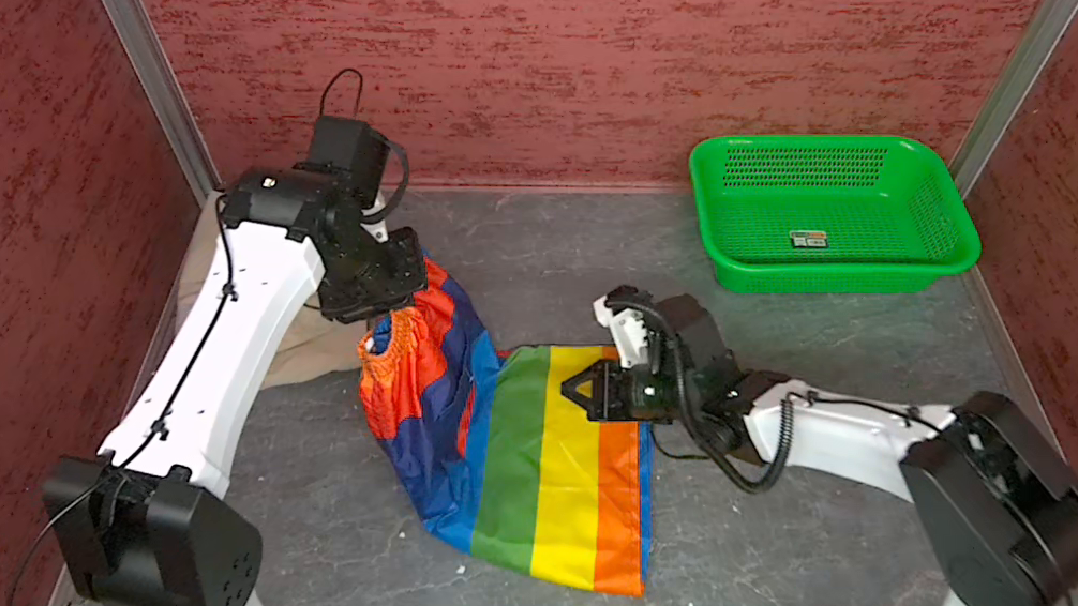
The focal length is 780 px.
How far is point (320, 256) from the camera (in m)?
0.56
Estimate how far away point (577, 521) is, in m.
0.87
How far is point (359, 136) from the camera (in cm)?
63.7
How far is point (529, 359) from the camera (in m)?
1.02
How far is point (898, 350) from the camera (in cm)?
106.1
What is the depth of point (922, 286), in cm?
114.5
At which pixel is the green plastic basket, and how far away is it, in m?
(874, 215), 1.212 m
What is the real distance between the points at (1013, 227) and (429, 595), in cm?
94.5
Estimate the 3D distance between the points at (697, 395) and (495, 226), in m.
0.55
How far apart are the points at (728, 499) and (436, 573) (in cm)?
34.8
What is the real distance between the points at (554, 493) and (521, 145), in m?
0.55
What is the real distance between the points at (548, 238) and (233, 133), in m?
0.51
